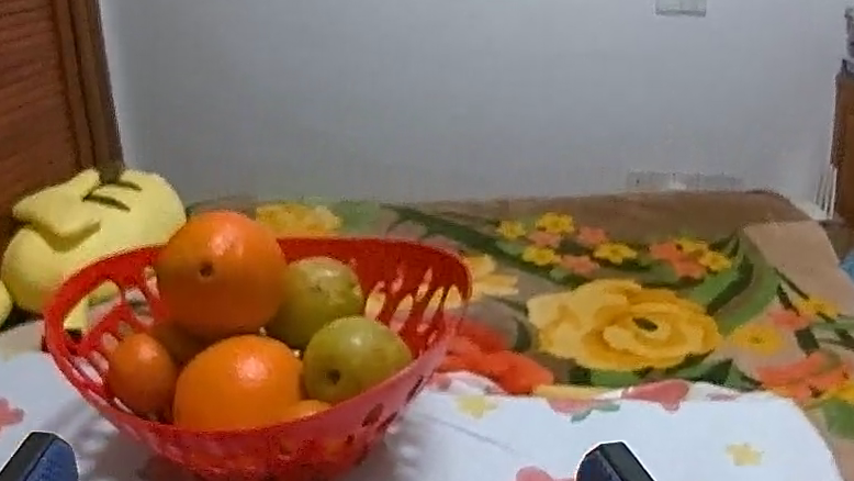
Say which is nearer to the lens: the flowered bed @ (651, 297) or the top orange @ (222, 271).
The top orange, it seems.
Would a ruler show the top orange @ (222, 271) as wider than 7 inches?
no
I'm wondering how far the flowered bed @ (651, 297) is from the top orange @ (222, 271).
Best guess: 92.3 centimeters.
